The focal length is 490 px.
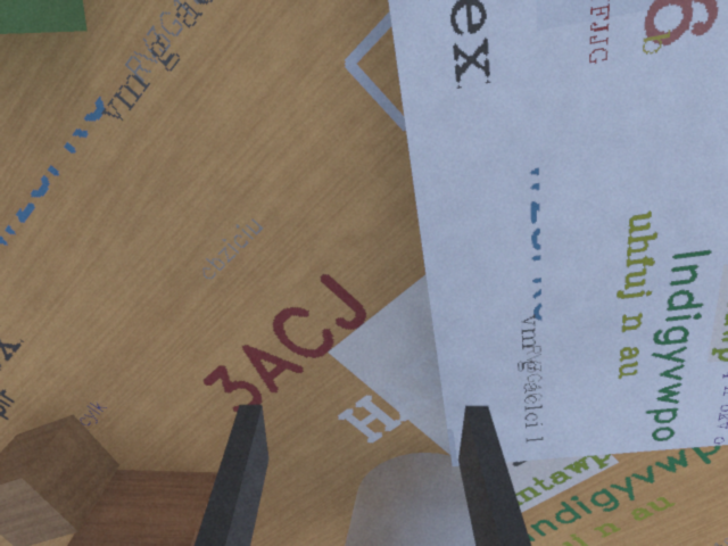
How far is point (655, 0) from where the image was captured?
0.299 feet

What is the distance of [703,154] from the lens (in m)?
0.103

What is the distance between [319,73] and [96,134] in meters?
0.064

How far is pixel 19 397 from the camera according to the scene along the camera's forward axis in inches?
7.13

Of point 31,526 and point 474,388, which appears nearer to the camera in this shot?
point 474,388

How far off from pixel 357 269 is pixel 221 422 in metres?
0.083

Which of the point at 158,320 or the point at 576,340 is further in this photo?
the point at 158,320

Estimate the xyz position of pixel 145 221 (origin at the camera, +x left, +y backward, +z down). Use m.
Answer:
(0.065, -0.145, -0.015)

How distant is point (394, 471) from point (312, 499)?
43mm

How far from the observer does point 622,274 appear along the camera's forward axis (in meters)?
0.117

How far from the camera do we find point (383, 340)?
0.160m

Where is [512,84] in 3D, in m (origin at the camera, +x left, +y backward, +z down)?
(-0.030, -0.099, -0.038)

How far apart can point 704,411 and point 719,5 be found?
0.335 ft

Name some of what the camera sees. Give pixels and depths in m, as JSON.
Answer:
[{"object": "block", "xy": [51, 481], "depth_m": 0.167}]

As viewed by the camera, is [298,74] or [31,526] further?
[31,526]

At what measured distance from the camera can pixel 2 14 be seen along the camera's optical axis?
0.095 metres

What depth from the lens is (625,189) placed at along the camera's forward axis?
108 millimetres

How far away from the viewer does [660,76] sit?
97 millimetres
